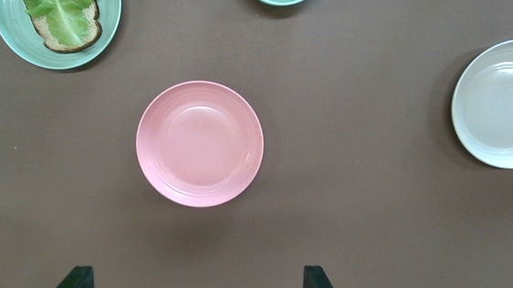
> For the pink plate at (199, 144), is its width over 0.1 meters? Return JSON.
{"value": true}
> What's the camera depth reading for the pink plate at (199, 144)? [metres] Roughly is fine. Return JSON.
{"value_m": 0.57}
